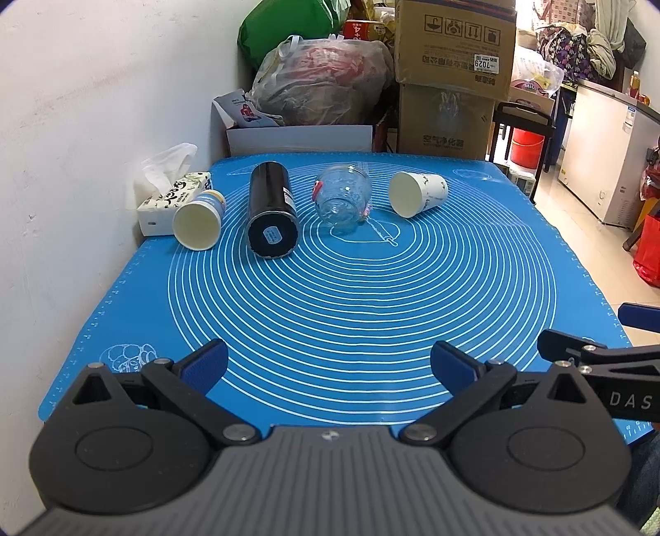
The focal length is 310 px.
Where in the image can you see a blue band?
[198, 221]

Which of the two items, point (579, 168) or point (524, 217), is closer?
point (524, 217)

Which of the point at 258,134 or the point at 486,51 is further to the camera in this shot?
the point at 258,134

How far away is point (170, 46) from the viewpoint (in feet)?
1.331

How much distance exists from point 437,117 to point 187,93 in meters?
0.576

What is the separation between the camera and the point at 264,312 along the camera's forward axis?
0.307 metres

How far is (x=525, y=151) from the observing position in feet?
6.107

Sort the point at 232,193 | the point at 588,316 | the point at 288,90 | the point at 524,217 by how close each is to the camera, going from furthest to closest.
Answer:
the point at 288,90 → the point at 232,193 → the point at 524,217 → the point at 588,316

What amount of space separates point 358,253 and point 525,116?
2.224 ft

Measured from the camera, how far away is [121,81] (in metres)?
0.317

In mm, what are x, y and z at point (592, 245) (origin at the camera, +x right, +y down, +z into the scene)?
(1376, -123, 1184)

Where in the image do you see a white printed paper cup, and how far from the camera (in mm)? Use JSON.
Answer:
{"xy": [417, 194], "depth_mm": 409}

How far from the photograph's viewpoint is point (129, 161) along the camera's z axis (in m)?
0.381

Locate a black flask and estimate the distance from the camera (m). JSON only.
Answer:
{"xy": [272, 210], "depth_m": 0.340}

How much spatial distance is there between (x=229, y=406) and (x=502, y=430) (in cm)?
22.4

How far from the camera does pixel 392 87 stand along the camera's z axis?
2.403ft

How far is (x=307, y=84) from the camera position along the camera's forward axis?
25.56 inches

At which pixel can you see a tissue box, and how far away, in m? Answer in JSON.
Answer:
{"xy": [171, 198], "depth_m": 0.404}

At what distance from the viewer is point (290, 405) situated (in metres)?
0.228

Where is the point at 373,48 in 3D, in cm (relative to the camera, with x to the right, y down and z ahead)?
(10.9, -57.5, 64.8)

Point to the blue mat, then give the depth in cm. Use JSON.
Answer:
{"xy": [351, 309], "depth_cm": 30.8}

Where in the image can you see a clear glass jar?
(342, 198)

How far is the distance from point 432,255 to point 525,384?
308 mm
